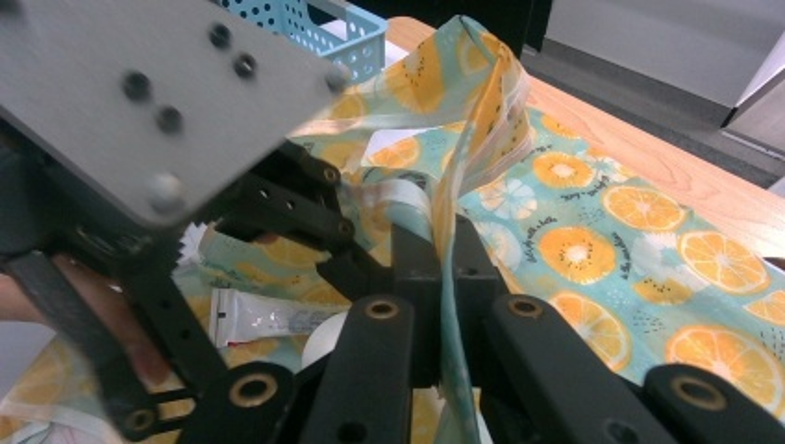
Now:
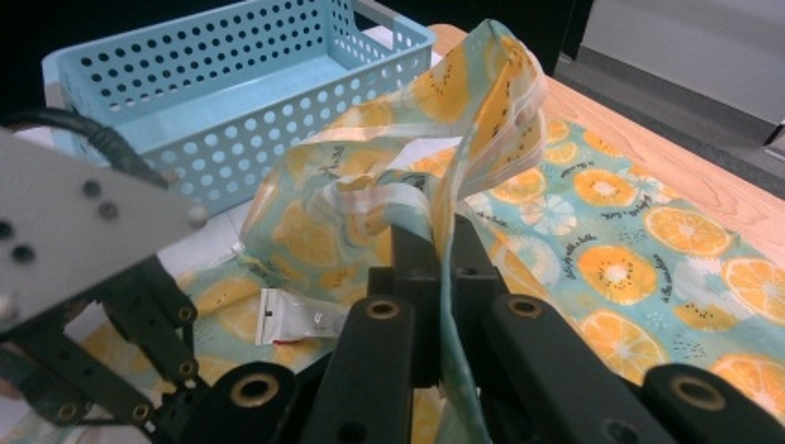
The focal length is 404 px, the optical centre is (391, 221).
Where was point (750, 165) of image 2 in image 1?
[710, 148]
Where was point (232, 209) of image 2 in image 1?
hidden
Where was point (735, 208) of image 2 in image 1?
[689, 184]
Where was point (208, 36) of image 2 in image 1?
hidden
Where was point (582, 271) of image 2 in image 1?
[543, 253]
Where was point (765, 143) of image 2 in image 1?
[721, 125]
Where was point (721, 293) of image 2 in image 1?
[677, 266]
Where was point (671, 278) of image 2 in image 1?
[629, 255]
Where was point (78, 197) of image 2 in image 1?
moved
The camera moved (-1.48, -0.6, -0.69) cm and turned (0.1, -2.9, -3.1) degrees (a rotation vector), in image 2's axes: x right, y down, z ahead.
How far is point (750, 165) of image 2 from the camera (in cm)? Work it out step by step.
In image 1: (710, 148)
Lens distortion: small
Corrected for the turn = (710, 148) rotated by (-0.1, 2.9, 3.1) degrees = (748, 164)
Disparity in x = 748 - 750 = -2 px, too small to triangulate
Depth by eye: about 126.5 cm
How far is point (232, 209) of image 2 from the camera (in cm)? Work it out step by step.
In image 1: hidden, so can't triangulate
Depth by eye: about 33.3 cm
